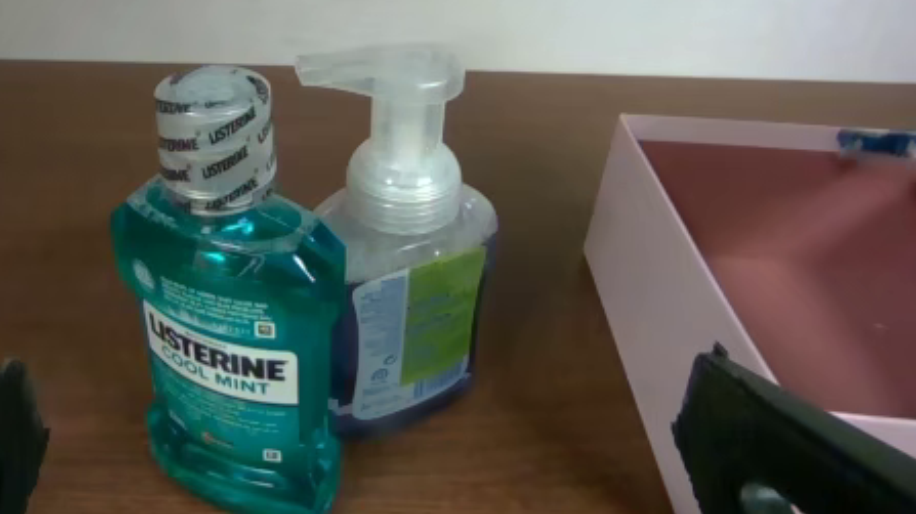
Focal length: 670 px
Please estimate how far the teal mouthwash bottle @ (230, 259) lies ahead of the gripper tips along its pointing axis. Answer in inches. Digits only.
3.3
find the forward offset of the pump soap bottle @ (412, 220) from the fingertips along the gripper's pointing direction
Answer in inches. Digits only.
5.0
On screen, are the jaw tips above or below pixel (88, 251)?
below
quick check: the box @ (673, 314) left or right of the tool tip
right
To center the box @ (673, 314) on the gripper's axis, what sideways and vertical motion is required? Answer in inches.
right: 5.1, then down: 4.3
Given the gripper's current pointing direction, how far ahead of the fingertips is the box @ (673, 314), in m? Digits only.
0.150
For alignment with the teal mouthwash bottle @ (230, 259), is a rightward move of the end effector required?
no
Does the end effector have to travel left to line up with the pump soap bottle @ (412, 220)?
no
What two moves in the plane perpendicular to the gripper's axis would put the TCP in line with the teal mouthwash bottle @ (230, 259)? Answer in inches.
left: 1.5, then down: 1.4
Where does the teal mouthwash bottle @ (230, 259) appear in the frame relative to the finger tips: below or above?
above
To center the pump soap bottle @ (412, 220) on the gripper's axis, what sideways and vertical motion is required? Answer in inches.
right: 0.7, then down: 1.9
